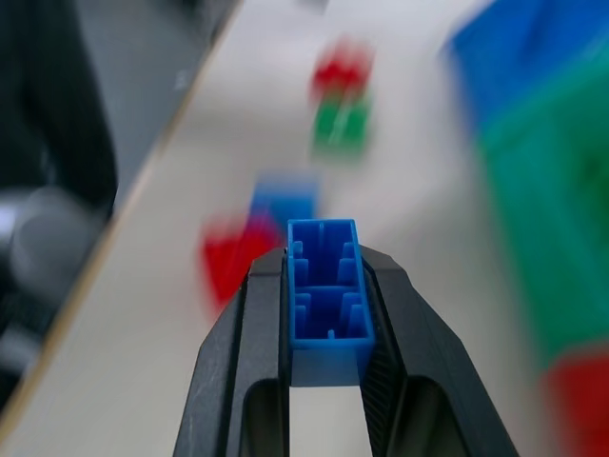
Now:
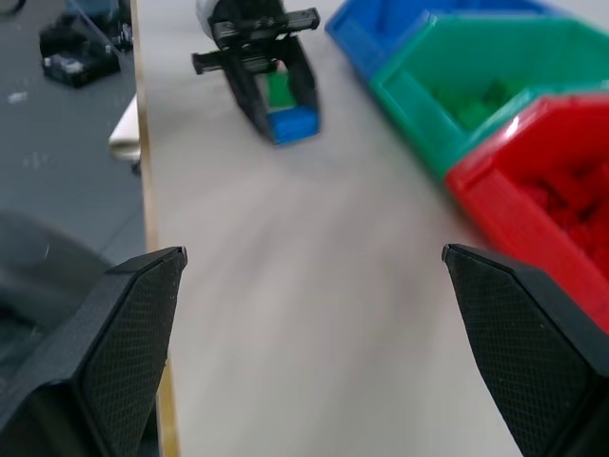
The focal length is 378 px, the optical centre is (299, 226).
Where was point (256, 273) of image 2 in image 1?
[156, 418]
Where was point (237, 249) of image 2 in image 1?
[155, 363]
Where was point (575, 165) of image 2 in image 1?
out of view
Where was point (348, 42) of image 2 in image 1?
[467, 59]
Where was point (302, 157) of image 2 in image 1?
hidden
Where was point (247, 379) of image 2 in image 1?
out of view
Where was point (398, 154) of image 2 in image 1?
[485, 258]
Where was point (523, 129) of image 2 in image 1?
out of view
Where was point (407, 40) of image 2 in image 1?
[555, 70]
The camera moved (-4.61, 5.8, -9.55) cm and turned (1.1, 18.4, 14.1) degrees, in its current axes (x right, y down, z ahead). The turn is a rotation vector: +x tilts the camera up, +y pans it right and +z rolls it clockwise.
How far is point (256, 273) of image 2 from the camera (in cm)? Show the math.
Match in image 1: (156, 418)
Lens distortion: small
With the camera's turn undone = (156, 418) rotated by (-1.1, -18.4, -14.1) degrees = (58, 514)
Disparity in y = 514 − 273 = 241 px
Pixels from centre = 514 − 226 = 288 px
Depth = (focal length × move down − pixels from centre × move ahead) / disparity = (378 × 5.8 − 288 × (-9.55)) / 241 = (2192.4 − (-2750.4)) / 241 = 4942.8 / 241 = 20.5 cm
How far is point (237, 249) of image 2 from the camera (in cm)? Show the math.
Match in image 1: (155, 363)
Lens distortion: small
With the camera's turn undone = (155, 363) rotated by (-1.1, -18.4, -14.1) degrees = (40, 452)
Disparity in y = 452 − 249 = 203 px
Pixels from centre = 452 − 226 = 226 px
Depth = (focal length × move down − pixels from centre × move ahead) / disparity = (378 × 5.8 − 226 × (-9.55)) / 203 = (2192.4 − (-2158.3)) / 203 = 4350.7 / 203 = 21.4 cm
